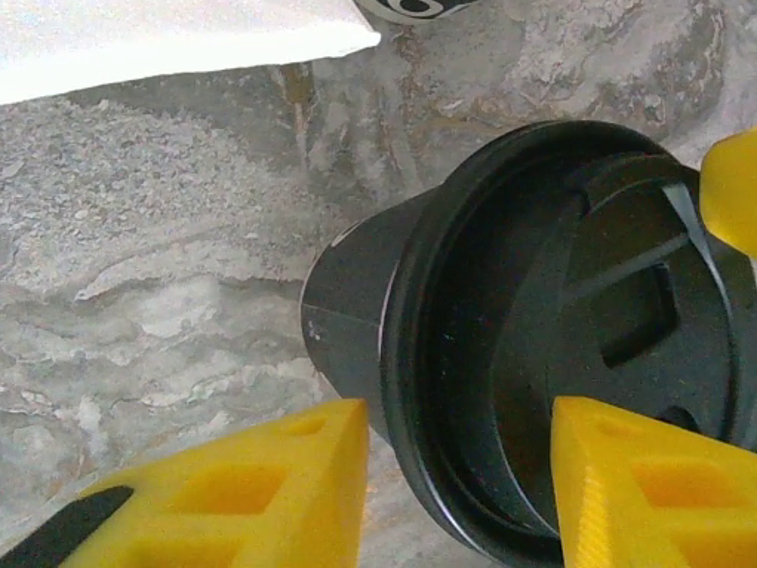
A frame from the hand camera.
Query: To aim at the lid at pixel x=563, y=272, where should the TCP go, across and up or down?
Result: Right 1.8 cm; up 2.0 cm
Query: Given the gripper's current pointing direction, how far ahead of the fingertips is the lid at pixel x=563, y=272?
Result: About 1.6 cm
